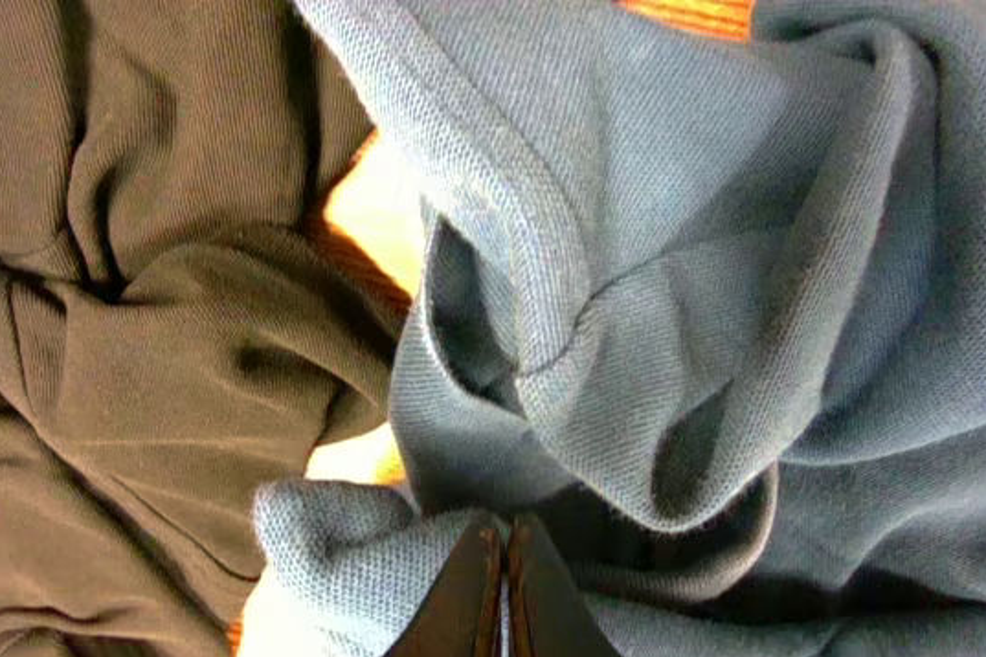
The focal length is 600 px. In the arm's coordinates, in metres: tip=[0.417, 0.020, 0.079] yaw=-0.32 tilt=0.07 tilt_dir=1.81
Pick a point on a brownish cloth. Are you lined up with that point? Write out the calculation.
Brownish cloth: pixel (155, 345)
Where the gripper would land: (517, 342)
Offset right in the picture ≈ -0.083 m
Offset up in the picture ≈ 0.011 m
Picture right, in the arm's axes = (cos(yaw), sin(yaw)) = (cos(-0.32), sin(-0.32)) = (0.949, -0.315)
Picture up, in the arm's axes = (-sin(yaw), cos(yaw)) = (0.315, 0.949)
Move = offset right × picture right + offset up × picture up = -0.083 × (0.949, -0.315) + 0.011 × (0.315, 0.949) = (-0.075, 0.037) m
New position = tip + move = (0.417, 0.020) + (-0.075, 0.037) = (0.342, 0.057) m
Distance to move = √((-0.075)² + 0.037²) = 0.084 m
Lined up (within 0.02 m)? 0.084 ≥ 0.02, so no
